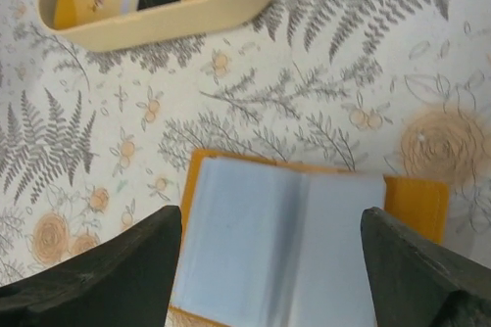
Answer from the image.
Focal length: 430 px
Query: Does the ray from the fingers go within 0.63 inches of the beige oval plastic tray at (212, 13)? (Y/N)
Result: N
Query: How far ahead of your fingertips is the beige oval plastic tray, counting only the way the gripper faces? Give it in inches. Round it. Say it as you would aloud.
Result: six inches
